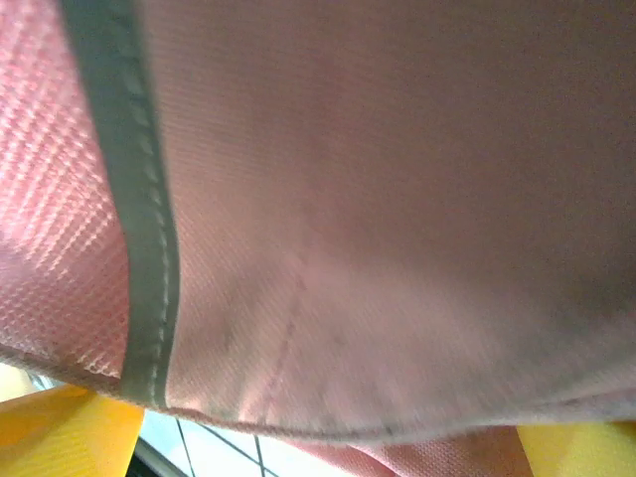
i need the depth for the surface at (149, 446)
Give it in millimeters. Digits only.

410

At what distance from the camera does the surface at (258, 418) appear? Give it in millimeters. Digits only.

89

Is the surface at (621, 458) out past 150 mm from the camera? Return a boolean.

false

How far does the surface at (460, 61) lie from the point of view of this shot? Give it in millimeters. Digits only.

72

What depth does the camera see the surface at (591, 401) at? Give it in millimeters. Digits only.

70

I'd like to know the distance between the surface at (542, 336) and the surface at (279, 268). Give it in millimeters. Digits only.

54

